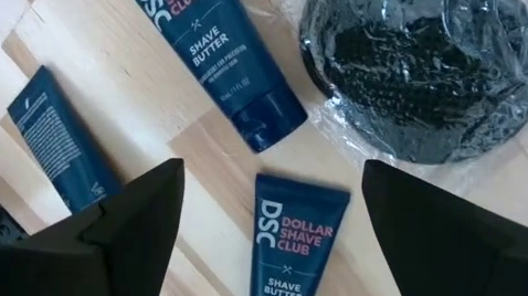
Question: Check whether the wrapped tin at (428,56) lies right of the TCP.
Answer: yes

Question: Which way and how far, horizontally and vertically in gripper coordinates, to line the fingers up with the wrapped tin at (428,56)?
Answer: 2.1 inches to the right / 1.2 inches up

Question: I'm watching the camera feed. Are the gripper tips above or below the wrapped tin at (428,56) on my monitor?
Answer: below

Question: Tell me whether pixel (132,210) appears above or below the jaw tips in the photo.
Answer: below

